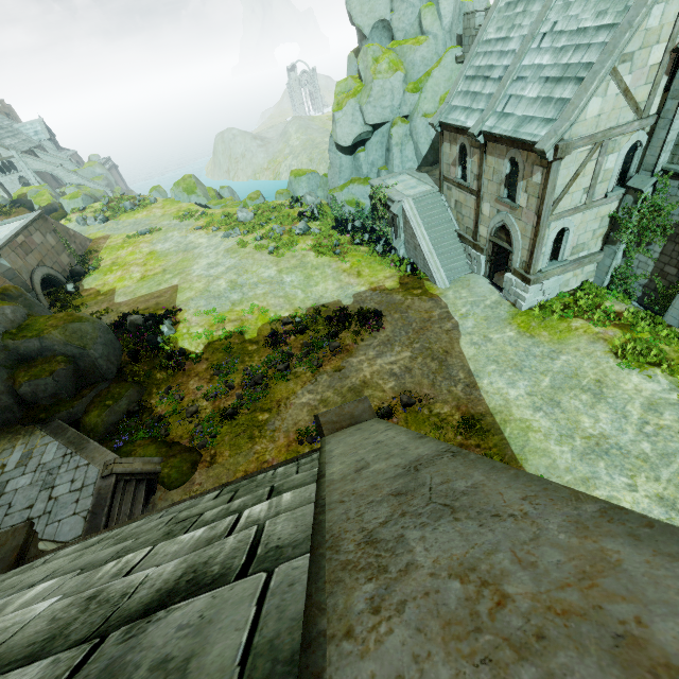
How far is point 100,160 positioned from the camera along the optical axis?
72188mm

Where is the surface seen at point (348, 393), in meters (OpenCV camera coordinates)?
(0.41, 2.45, 15.51)

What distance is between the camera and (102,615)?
1.71 metres

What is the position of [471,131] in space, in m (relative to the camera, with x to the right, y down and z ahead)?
(6.16, -9.72, 15.84)

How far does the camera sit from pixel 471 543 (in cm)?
89

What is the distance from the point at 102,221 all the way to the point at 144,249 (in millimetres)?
13415

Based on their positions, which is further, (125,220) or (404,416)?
(125,220)

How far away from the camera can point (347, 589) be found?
0.89 metres

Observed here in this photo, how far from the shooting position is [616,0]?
11367mm

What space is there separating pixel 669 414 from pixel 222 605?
15.8 metres

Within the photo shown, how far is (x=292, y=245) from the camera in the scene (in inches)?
1013

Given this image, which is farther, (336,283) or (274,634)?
(336,283)

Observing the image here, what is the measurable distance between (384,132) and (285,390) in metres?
20.9

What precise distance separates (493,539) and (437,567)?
0.54ft

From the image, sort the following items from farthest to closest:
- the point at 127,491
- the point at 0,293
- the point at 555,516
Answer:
1. the point at 0,293
2. the point at 127,491
3. the point at 555,516

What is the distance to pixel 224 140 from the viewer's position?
71.9m

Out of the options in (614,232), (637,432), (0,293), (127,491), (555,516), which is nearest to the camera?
(555,516)

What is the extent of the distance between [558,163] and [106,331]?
22.3 metres

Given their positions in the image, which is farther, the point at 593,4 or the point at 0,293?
the point at 0,293

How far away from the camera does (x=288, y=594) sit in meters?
1.25

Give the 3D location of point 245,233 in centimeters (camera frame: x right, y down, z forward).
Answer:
(-793, -892, 2867)

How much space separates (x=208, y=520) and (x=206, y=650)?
6.83 feet

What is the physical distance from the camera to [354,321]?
19047 millimetres
